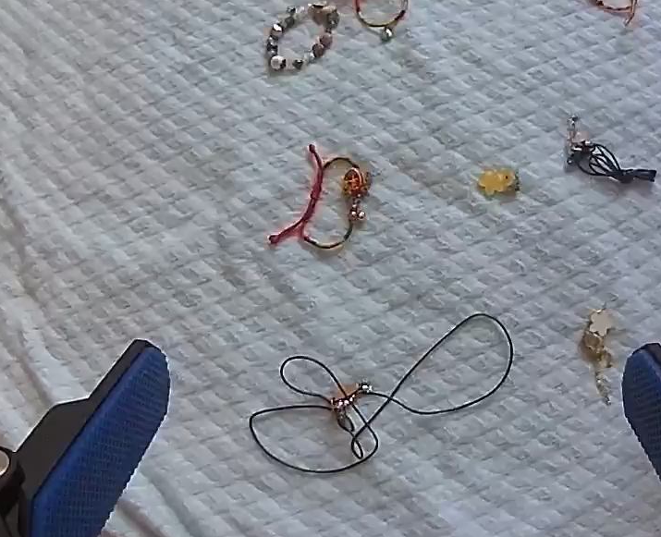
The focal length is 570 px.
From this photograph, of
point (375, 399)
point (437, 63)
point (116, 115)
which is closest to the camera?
point (375, 399)

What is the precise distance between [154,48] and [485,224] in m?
0.338

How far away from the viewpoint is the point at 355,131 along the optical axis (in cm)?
44.1

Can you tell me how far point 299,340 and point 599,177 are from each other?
0.875 feet

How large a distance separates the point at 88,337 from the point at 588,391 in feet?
1.299

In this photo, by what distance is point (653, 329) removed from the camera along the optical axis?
15.09 inches

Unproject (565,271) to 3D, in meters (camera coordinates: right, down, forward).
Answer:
(0.176, 0.005, 0.402)

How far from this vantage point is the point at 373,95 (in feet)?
1.462

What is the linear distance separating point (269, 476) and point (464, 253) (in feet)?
0.731

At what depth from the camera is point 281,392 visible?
1.364 feet

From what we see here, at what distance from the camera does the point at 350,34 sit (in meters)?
0.462

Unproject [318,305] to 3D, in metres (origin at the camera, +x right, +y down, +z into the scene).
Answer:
(-0.009, 0.028, 0.421)

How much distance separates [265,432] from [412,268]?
165 millimetres

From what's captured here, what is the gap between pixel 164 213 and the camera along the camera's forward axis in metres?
0.455

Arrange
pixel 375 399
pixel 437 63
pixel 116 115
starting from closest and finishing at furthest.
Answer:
pixel 375 399 → pixel 437 63 → pixel 116 115

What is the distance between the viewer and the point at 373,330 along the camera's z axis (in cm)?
41.5

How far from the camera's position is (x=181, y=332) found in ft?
1.419

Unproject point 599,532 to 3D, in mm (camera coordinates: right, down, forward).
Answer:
(194, 209, 364)

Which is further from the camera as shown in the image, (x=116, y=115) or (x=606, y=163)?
(x=116, y=115)

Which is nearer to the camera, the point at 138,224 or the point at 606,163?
the point at 606,163

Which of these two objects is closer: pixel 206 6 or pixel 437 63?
pixel 437 63

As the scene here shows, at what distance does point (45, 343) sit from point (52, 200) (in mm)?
127

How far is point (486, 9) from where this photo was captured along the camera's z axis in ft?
1.472
